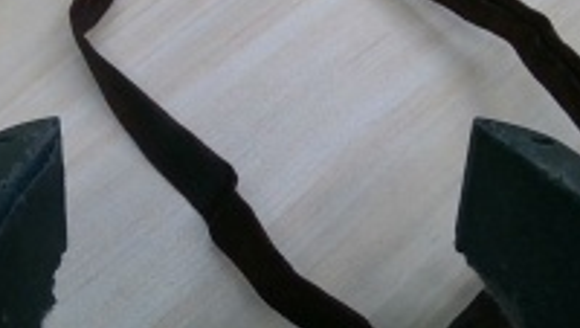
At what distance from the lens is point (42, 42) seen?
175 millimetres

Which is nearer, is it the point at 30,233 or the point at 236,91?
the point at 30,233

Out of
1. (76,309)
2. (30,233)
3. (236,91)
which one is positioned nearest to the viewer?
(30,233)

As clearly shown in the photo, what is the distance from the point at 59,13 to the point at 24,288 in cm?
12.2

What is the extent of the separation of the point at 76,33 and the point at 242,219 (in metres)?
0.071

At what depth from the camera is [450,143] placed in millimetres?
171

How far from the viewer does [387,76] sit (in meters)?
0.179

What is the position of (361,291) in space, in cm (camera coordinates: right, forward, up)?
(1.6, 15.1, -2.9)

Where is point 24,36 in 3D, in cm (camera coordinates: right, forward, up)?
(-7.8, 17.6, 3.8)

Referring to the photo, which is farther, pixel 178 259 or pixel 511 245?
pixel 178 259

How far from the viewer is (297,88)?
0.573ft

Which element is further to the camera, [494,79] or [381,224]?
[494,79]

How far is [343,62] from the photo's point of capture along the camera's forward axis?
180mm

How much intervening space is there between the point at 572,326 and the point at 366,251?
0.075 meters

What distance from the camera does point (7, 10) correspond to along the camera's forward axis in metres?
0.179

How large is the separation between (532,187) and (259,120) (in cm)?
9.0

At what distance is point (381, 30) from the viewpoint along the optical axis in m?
0.186

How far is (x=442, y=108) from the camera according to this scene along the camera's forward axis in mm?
175

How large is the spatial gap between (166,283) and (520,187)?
0.282ft

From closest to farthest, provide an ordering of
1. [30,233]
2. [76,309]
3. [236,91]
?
[30,233] → [76,309] → [236,91]

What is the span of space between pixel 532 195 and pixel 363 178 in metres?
0.076

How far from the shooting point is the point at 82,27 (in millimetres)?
173

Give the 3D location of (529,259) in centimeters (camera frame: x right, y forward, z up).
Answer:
(3.2, 9.1, -1.3)
